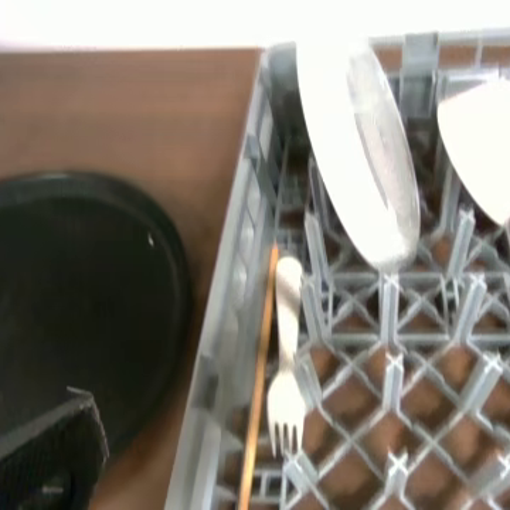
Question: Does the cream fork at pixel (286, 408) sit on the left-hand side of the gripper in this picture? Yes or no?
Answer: yes

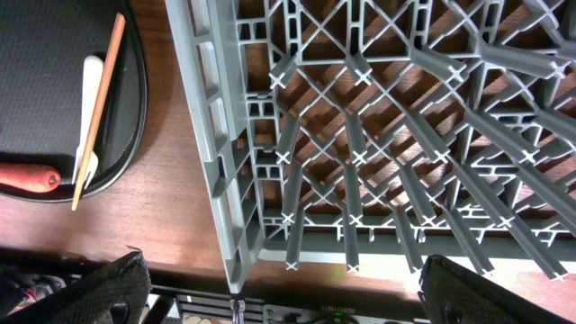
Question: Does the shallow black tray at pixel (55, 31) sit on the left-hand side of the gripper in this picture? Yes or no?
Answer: yes

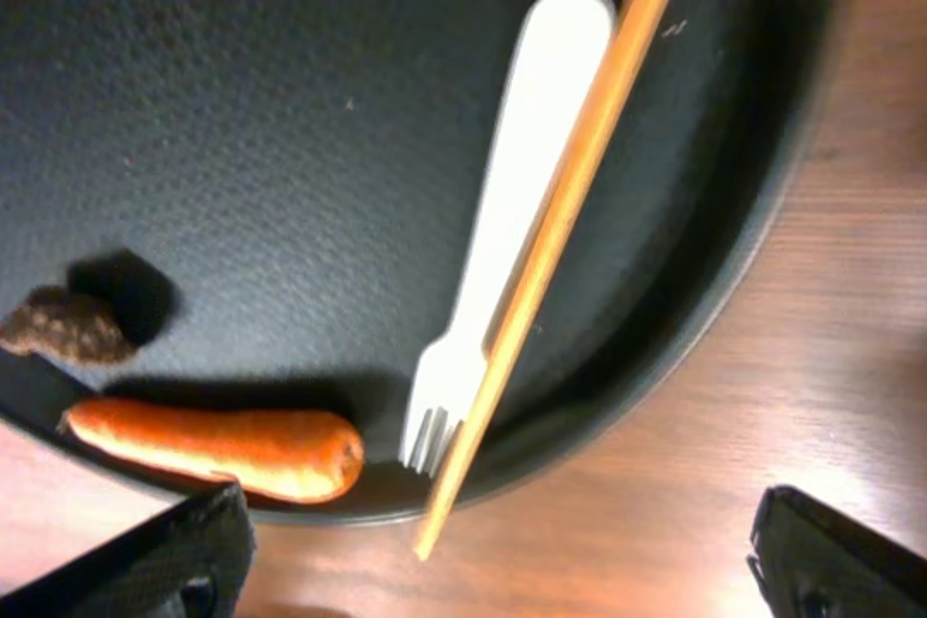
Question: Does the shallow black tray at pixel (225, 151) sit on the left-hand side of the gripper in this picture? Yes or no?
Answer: yes

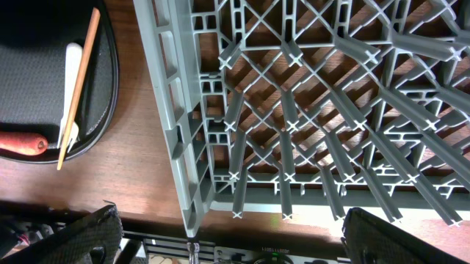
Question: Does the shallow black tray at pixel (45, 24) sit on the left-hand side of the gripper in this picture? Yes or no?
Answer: yes

